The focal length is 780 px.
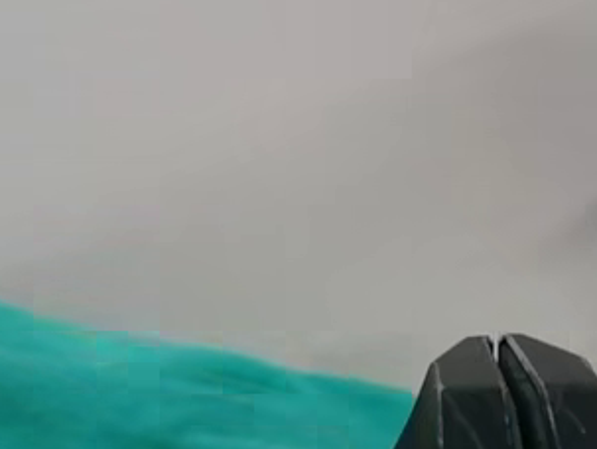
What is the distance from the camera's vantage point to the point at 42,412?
10.6cm

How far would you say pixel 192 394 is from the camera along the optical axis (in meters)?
0.103

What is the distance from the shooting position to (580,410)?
0.222 ft

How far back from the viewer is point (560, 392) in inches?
2.74

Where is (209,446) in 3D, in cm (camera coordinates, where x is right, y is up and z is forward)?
(-1.1, -2.8, 9.8)

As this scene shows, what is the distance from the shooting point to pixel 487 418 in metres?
0.068

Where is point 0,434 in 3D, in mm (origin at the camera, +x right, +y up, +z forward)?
(-39, -28, 106)

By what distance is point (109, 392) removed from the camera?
10.5 centimetres

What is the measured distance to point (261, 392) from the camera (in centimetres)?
10.4

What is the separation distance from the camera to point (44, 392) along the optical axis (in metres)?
0.107

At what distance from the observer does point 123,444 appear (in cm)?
10.1
